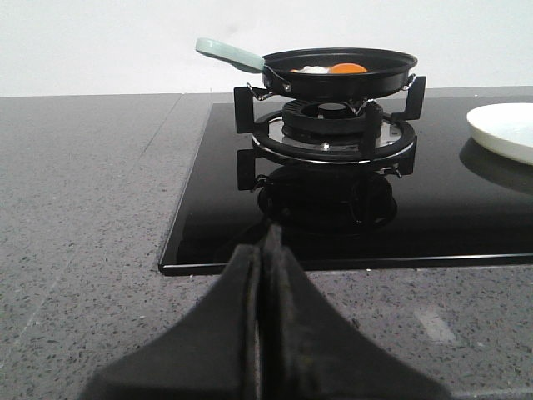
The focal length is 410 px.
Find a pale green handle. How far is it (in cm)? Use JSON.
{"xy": [246, 62], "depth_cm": 36.6}
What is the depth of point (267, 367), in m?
0.092
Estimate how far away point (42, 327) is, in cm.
21.0
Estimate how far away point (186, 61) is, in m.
0.692
